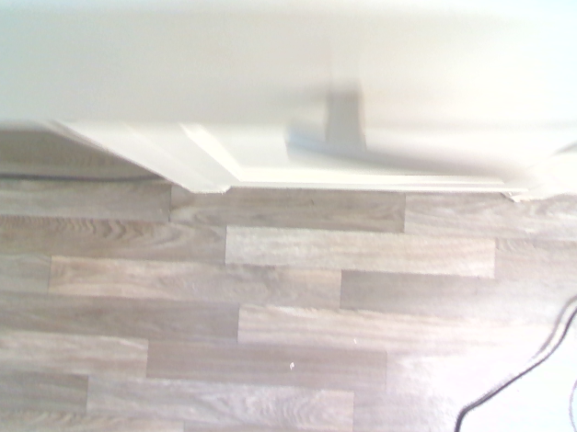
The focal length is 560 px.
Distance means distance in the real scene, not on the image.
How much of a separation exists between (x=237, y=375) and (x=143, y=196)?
13.52 inches

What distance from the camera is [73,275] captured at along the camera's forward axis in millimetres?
962

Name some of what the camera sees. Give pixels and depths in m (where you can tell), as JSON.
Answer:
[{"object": "blurred white panel", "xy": [271, 78]}, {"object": "wood-look floor", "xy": [271, 317], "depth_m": 0.939}]

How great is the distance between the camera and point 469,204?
3.026 ft

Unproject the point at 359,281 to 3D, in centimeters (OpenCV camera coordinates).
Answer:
(11.8, 11.0, 93.1)

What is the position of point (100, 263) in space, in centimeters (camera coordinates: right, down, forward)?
(-32.0, 8.1, 95.9)

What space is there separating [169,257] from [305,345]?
27.3 cm

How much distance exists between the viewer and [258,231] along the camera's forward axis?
94.4 cm

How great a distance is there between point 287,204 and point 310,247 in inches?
3.26

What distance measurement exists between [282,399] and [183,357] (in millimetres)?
181

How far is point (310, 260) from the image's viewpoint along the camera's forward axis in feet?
3.075

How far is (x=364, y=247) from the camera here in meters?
0.932

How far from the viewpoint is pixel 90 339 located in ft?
3.139

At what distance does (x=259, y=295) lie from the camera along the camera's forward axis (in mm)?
941

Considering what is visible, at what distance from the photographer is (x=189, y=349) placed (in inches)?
37.22
